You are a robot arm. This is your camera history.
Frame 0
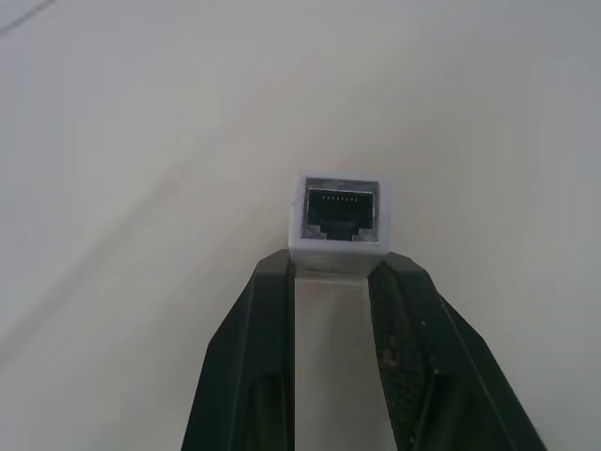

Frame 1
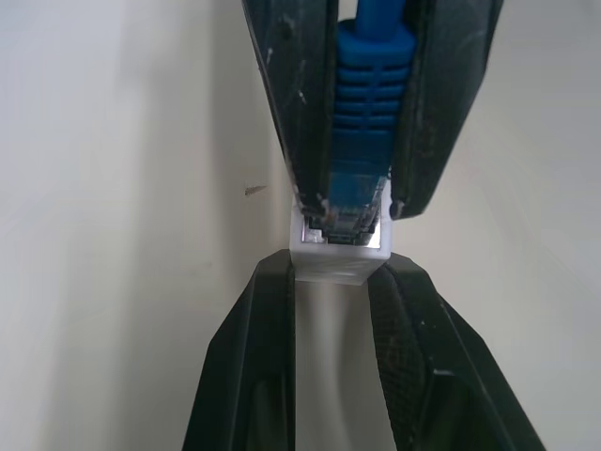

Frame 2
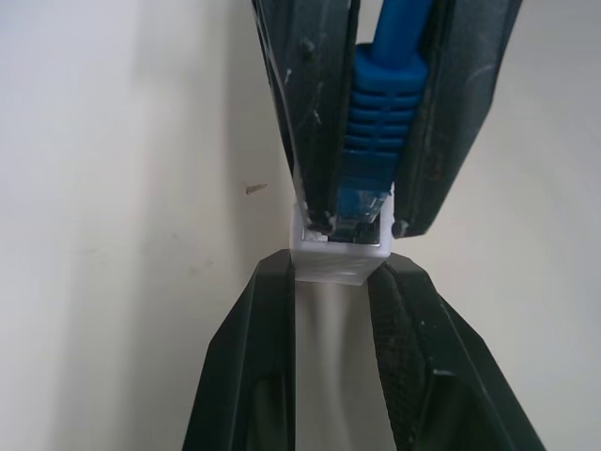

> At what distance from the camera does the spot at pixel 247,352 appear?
62 mm from the camera.
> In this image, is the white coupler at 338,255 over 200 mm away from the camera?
no
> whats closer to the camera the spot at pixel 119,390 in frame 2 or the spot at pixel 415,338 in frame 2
The spot at pixel 415,338 in frame 2, I think.
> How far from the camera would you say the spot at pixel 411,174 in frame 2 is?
Roughly 56 mm from the viewpoint.
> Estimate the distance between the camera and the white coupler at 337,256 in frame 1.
It's about 82 mm away.
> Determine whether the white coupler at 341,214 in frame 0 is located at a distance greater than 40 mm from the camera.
yes
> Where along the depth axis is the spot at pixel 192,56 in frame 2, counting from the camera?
144 mm from the camera.
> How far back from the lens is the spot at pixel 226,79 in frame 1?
Roughly 138 mm from the viewpoint.
